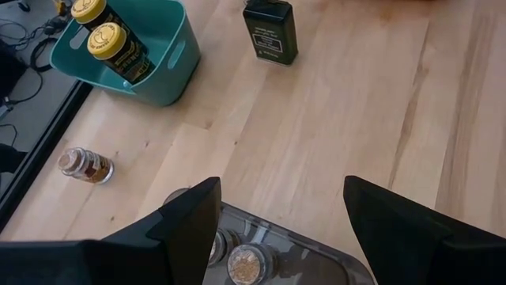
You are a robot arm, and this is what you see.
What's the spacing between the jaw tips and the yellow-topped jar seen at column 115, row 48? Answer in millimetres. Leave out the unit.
306
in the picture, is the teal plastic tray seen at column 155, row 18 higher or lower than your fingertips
higher
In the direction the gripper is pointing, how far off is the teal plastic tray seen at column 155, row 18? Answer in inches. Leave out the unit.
13.7
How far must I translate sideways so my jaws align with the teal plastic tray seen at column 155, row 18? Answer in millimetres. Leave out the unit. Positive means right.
-169
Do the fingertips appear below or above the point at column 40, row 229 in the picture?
above
